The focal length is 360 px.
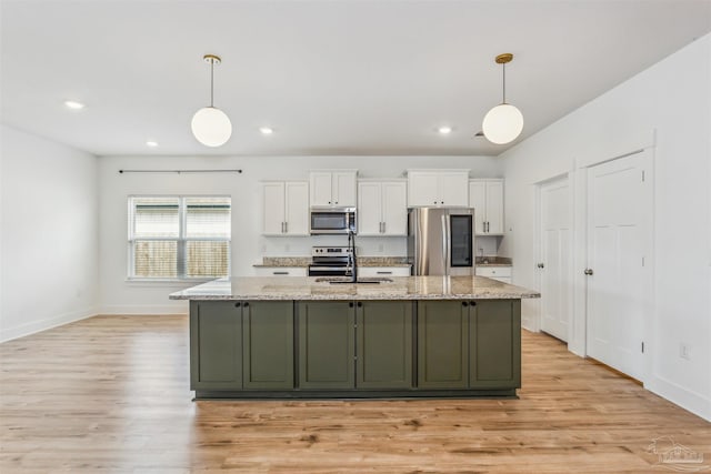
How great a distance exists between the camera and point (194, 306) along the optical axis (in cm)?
275

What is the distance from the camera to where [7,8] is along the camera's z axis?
214cm

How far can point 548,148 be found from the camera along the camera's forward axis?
14.4 ft

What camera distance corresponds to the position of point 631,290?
3.13 metres

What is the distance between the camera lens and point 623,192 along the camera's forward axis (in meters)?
3.21

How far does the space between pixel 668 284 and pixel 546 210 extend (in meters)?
1.96

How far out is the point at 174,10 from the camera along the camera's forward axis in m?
2.16

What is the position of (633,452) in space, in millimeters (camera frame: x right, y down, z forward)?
(1616, 1251, 2102)

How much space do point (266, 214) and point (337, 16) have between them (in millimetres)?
3730

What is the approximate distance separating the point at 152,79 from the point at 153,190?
3319 mm

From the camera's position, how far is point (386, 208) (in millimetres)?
5598

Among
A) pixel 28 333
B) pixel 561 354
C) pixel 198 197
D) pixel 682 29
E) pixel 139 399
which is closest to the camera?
pixel 682 29

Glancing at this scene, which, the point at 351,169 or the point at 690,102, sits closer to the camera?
the point at 690,102

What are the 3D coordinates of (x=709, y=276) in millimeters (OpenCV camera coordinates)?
(2394, 271, 2449)

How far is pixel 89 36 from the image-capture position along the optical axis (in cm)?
244

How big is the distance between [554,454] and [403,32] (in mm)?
2753

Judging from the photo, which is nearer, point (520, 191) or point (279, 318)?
point (279, 318)

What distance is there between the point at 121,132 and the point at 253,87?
251 cm

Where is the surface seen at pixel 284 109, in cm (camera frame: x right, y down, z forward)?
(-75, -135, 383)

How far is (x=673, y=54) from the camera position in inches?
106

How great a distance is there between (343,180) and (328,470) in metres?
4.18

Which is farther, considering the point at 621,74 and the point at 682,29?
the point at 621,74

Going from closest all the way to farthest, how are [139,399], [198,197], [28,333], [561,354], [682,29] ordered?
1. [682,29]
2. [139,399]
3. [561,354]
4. [28,333]
5. [198,197]
